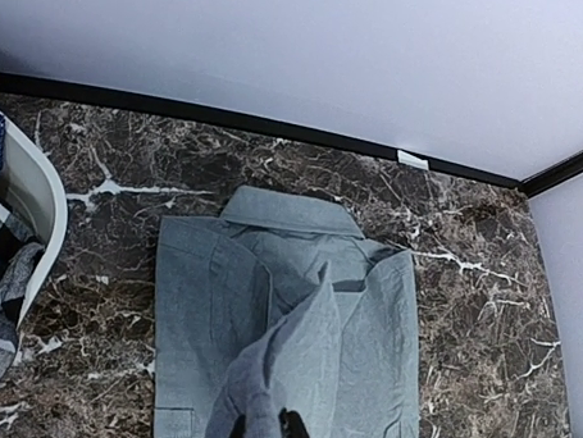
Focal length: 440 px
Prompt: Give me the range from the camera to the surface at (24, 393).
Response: roughly 27.4 centimeters

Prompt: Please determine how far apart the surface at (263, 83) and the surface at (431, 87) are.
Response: roughly 20.5 centimeters

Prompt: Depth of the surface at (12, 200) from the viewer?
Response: roughly 30.2 centimeters

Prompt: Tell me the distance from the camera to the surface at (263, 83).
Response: roughly 46.2 centimeters

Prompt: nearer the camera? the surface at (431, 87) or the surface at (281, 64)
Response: the surface at (281, 64)

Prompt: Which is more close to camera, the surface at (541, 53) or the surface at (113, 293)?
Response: the surface at (113, 293)

